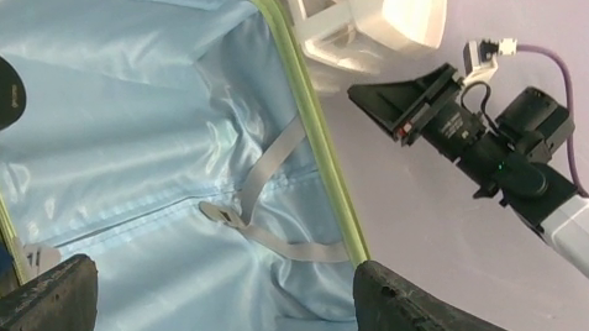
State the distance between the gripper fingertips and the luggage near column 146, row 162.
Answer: roughly 38 cm
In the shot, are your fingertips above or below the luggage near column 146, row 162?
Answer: below
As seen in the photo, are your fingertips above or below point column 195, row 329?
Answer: above
